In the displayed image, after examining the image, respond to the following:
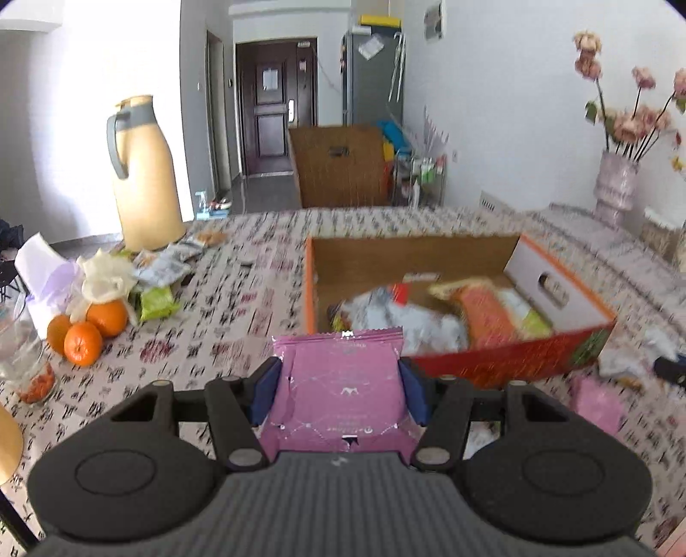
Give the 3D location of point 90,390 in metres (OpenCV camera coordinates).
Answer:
(-0.273, 0.114, 0.257)

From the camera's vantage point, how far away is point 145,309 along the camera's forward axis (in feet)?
1.16

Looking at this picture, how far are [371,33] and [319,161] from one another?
2.27 metres

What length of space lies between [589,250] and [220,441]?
2.551ft

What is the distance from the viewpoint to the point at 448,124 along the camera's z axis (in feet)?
6.22

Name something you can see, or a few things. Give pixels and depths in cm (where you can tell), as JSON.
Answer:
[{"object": "yellow thermos jug", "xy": [144, 176], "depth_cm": 48.9}, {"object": "open red cardboard box", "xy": [506, 362], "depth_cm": 24.6}, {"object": "pink snack packet", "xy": [341, 386], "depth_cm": 12.6}, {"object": "glass jar", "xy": [26, 369]}]

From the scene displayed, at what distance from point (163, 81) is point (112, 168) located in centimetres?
233.7

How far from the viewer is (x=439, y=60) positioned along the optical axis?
1798 millimetres

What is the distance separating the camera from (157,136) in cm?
49.0

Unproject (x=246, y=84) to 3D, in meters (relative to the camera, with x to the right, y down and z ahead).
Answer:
(-1.357, -2.904, 3.821)

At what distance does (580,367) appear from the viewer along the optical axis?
280 millimetres

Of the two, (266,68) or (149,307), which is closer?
(149,307)

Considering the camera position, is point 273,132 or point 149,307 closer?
point 149,307

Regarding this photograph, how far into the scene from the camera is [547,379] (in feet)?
0.92

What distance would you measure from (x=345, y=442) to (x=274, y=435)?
0.03m

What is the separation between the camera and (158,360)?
1.009 ft

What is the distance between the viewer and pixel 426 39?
1.90 m

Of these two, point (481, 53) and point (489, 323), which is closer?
point (489, 323)
